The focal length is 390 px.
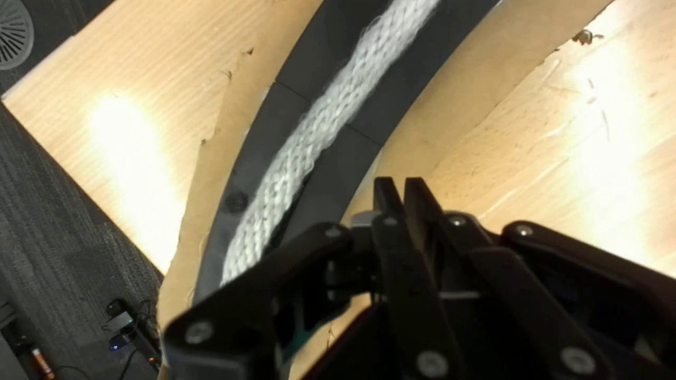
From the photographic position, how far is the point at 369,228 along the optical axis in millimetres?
131

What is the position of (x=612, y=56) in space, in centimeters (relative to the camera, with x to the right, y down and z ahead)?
(18.7, -8.9, 26.5)

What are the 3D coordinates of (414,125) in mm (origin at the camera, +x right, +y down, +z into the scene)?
(43, -35, 226)

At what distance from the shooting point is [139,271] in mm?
1187

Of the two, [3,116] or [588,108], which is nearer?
[588,108]

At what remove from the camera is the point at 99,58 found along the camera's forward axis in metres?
0.26

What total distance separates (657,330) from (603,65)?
237 millimetres

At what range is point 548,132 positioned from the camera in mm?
274

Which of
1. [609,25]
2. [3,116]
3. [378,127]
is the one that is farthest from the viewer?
[3,116]

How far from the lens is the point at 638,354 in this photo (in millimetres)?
80

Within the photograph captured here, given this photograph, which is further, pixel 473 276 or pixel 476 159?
pixel 476 159

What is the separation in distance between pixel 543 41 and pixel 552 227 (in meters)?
0.14

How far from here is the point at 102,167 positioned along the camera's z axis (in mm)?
273

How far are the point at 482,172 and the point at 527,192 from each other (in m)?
0.04

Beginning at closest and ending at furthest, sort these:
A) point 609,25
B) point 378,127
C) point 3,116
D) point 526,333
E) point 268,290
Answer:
point 526,333 → point 268,290 → point 378,127 → point 609,25 → point 3,116

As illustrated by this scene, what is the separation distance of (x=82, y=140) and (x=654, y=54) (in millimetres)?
403

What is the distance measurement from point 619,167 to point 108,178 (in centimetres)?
36.7

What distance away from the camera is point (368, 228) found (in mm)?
133

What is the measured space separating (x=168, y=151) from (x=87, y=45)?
0.09m

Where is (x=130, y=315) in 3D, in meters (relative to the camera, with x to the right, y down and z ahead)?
(-0.655, 0.401, 1.197)

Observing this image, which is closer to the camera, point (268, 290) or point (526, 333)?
point (526, 333)

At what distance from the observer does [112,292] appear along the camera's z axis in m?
1.20

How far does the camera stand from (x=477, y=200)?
0.28 m
